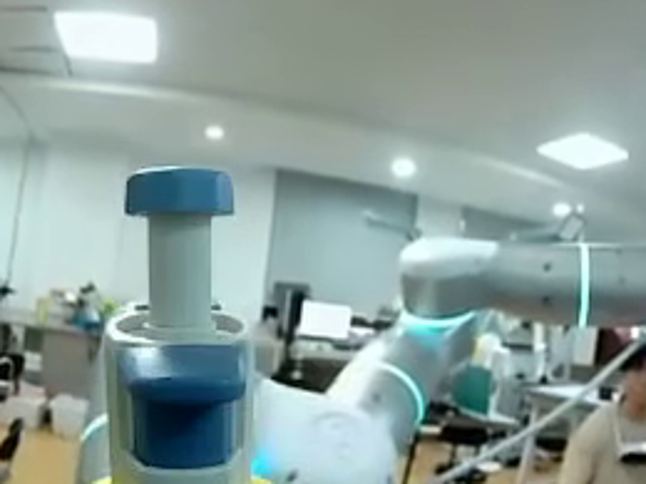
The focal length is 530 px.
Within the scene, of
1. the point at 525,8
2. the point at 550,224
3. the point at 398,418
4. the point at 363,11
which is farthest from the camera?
the point at 550,224

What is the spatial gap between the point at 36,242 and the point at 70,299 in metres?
1.32

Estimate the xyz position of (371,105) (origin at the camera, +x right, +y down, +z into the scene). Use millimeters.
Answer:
(405, -1037, 3965)

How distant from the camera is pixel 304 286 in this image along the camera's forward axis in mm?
5707

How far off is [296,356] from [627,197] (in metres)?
4.20

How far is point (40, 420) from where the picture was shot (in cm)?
318.3

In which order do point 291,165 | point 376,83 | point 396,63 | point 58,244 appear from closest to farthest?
point 396,63
point 376,83
point 58,244
point 291,165

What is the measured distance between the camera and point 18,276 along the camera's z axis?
179.39 inches

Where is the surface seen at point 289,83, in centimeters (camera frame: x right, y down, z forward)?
(-19.8, -113.1, 365.6)

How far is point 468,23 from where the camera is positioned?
255.7 centimetres

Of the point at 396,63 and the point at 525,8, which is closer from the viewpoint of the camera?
the point at 525,8

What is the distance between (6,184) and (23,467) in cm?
327.9

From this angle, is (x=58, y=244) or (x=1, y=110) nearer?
(x=1, y=110)

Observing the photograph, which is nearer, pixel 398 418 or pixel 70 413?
pixel 398 418

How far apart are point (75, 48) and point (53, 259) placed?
251.8 cm

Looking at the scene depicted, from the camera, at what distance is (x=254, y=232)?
5.57 metres

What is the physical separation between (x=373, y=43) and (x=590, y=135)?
6.582ft

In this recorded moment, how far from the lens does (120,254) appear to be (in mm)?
4903

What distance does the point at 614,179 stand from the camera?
4.83m

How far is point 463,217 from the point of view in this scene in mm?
6466

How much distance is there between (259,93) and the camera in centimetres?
387.4

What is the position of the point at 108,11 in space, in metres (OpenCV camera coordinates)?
(-1.115, -1.327, 2.575)

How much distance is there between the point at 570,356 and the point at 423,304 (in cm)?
471.9
